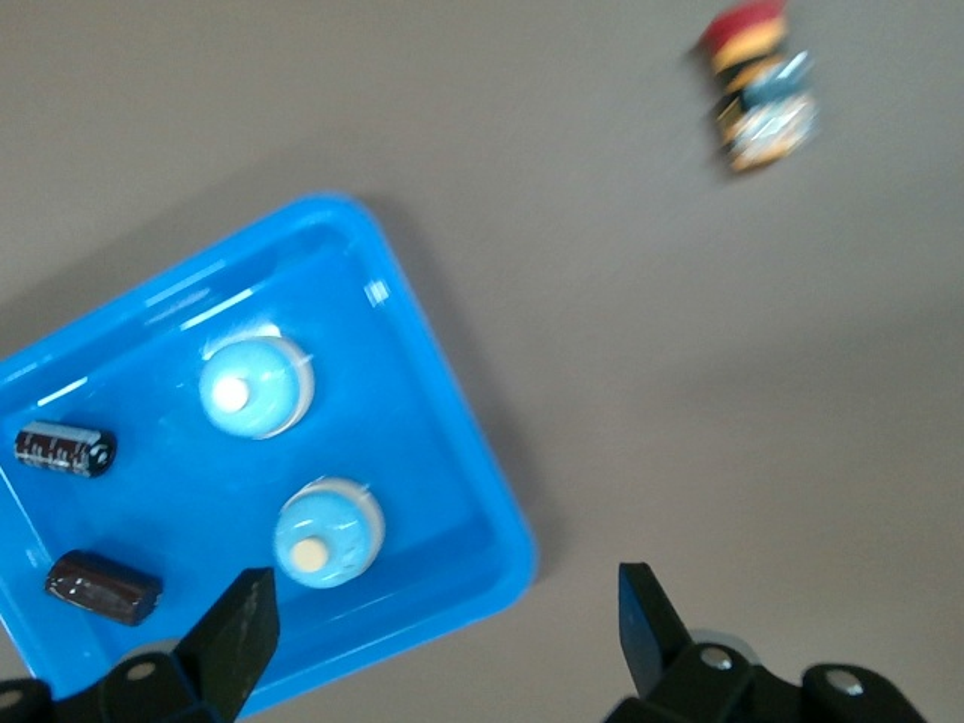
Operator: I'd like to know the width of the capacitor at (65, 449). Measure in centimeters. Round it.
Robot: 3 centimeters
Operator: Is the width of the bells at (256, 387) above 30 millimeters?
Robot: Yes
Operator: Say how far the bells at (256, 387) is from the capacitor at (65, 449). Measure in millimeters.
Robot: 135 millimeters
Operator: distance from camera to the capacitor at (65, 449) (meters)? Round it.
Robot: 0.35 meters
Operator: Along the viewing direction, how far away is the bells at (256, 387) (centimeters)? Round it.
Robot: 33 centimeters
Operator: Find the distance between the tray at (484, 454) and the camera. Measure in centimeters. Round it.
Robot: 33 centimeters
